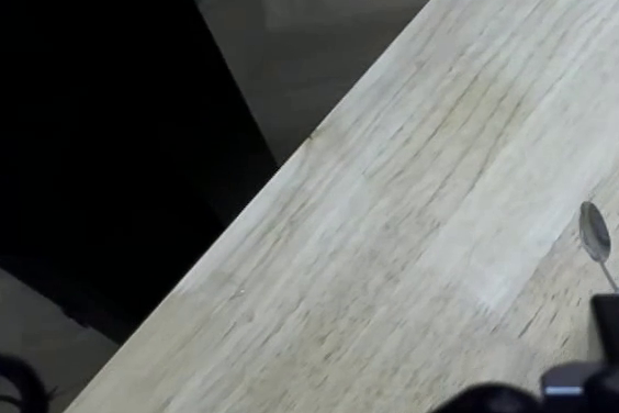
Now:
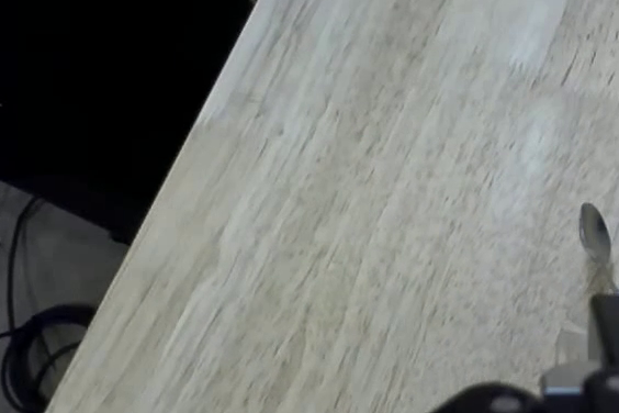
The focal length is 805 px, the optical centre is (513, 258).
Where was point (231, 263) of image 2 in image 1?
out of view
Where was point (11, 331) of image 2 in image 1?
out of view
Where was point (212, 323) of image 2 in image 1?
out of view
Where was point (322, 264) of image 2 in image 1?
out of view
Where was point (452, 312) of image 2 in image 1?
out of view
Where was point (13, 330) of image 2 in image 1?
out of view
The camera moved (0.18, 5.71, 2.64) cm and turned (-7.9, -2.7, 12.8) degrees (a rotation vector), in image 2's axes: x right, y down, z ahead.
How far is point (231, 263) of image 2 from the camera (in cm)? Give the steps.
Match in image 1: out of view, so can't triangulate
Depth ≈ 34.7 cm
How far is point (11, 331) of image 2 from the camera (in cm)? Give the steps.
Match in image 1: out of view, so can't triangulate
Depth ≈ 107.7 cm
